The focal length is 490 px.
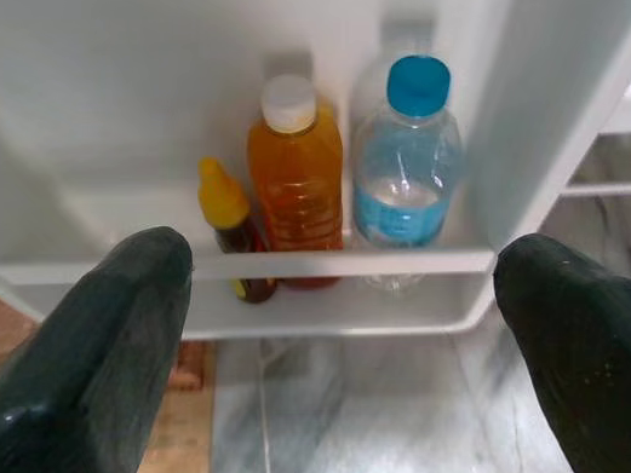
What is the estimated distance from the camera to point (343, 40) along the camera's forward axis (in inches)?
9.85

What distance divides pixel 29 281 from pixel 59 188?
67mm

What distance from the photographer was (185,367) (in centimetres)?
63.3

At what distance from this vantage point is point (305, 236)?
1.086ft

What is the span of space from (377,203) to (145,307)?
0.701ft

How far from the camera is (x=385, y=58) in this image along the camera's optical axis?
0.262 metres

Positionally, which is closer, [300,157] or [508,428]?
[300,157]

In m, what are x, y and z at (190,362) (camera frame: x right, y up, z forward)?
(-0.162, -0.163, 0.642)

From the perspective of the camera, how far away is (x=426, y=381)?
639 millimetres

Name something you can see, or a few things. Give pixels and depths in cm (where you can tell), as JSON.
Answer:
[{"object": "blue-capped water bottle", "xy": [407, 178]}, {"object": "orange-juice bottle", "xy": [296, 178], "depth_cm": 28.2}]

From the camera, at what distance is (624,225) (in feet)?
2.373

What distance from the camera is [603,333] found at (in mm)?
68

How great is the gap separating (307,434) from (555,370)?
0.587 meters

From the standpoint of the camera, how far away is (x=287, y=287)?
1.267 feet

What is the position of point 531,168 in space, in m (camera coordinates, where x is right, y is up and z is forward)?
(0.106, 0.033, 0.241)

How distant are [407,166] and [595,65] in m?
0.100

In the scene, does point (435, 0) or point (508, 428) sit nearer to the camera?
point (435, 0)
